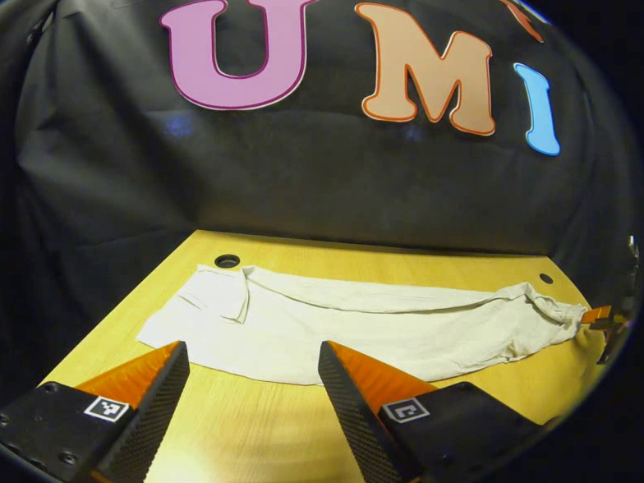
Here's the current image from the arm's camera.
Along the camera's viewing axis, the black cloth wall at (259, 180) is 512 mm out.
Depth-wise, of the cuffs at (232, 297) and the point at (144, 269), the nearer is the cuffs at (232, 297).
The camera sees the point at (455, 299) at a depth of 424 mm.
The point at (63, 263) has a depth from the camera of 409 mm.
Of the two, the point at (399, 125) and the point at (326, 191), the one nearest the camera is the point at (399, 125).
